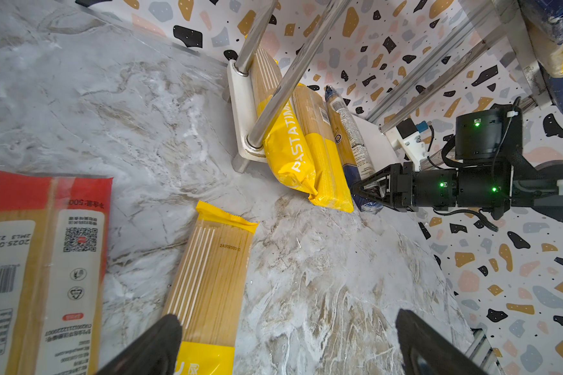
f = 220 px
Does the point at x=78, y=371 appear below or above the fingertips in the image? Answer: Below
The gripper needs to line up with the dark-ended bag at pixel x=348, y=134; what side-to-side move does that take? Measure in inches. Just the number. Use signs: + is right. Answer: 4.9
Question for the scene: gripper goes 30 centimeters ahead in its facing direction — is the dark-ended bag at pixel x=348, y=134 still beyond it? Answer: Yes
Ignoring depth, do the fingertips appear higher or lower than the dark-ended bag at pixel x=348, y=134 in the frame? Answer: Lower
